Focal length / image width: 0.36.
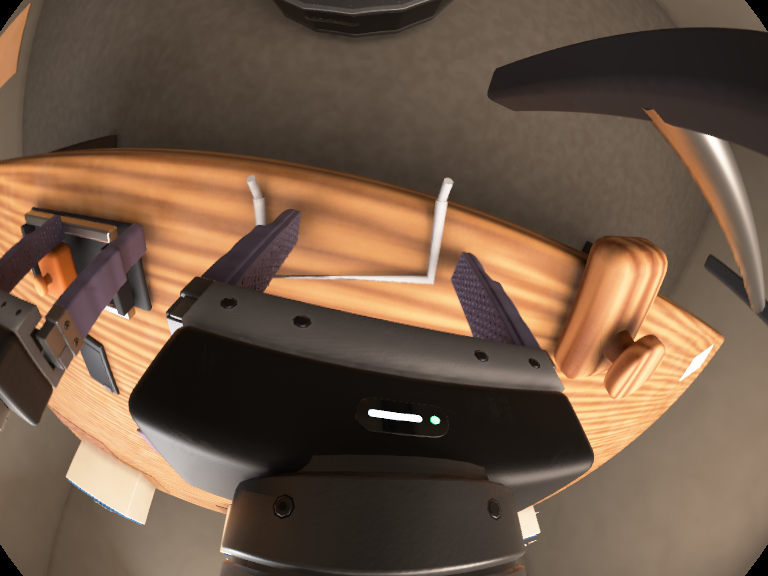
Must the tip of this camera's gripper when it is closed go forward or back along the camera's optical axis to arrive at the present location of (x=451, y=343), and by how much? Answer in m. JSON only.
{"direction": "back", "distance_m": 0.107}

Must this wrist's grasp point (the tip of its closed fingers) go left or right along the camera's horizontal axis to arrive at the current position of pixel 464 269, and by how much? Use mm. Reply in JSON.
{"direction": "right", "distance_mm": 55}

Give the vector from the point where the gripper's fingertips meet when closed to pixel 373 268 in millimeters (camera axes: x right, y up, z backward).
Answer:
(-5, -14, -18)

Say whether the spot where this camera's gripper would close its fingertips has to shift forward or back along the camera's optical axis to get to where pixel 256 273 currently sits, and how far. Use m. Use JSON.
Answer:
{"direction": "back", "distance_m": 0.074}

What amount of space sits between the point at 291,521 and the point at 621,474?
2500mm

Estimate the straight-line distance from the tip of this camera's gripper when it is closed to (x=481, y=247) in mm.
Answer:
76

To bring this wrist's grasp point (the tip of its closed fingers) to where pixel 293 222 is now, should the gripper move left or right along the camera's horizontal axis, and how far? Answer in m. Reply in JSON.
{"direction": "left", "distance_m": 0.050}

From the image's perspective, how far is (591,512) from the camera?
1.247m

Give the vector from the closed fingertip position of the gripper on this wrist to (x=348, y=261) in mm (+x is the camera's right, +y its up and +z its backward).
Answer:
(-23, -9, -14)

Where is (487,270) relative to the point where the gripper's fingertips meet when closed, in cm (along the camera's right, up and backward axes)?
(8.3, -1.4, -2.3)

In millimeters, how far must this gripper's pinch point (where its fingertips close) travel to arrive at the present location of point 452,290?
71

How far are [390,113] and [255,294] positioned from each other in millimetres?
867

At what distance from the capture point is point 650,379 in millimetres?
359

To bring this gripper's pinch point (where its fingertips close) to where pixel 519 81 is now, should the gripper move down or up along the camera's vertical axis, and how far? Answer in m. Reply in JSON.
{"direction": "up", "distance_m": 0.032}

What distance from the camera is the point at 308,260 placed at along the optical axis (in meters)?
0.195

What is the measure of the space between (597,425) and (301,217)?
670 millimetres

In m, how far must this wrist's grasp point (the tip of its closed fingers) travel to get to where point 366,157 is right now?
0.748

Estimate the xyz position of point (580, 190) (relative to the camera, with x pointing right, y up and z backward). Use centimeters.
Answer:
(79.3, 39.3, -88.0)

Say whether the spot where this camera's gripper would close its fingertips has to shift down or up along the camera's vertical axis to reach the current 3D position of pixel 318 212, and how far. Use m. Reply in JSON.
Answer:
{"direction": "up", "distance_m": 0.022}

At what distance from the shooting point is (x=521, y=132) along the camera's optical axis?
30.43 inches
